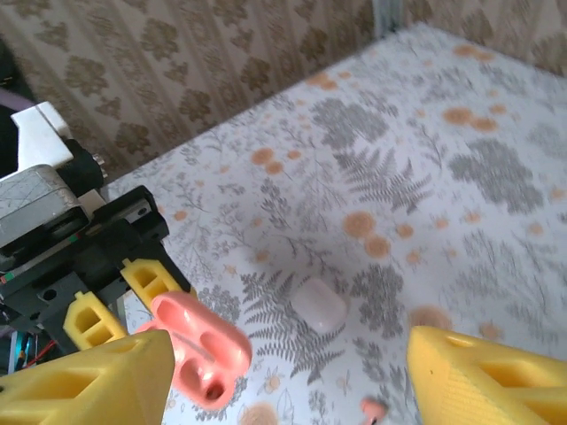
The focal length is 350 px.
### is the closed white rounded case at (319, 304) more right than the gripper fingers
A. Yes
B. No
A

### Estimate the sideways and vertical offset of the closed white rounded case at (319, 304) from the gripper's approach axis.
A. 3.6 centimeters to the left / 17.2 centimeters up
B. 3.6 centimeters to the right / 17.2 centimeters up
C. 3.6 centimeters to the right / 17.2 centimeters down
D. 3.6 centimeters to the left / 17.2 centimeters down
C

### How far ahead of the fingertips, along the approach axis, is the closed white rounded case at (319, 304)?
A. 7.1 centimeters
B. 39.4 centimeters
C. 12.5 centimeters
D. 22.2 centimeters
D

